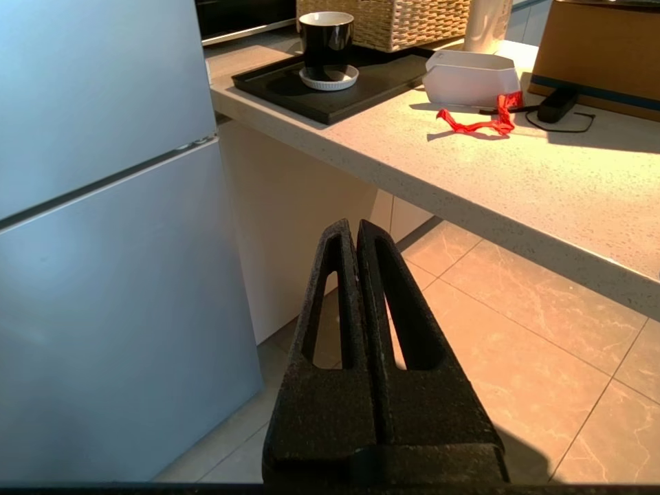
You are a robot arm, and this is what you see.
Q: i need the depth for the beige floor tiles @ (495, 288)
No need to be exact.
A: Approximately 1467 mm.
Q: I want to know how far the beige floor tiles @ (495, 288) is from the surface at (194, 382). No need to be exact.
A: Approximately 982 mm.
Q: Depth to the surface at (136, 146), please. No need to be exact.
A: Approximately 657 mm.
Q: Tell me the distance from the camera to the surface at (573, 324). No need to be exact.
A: Approximately 1359 mm.
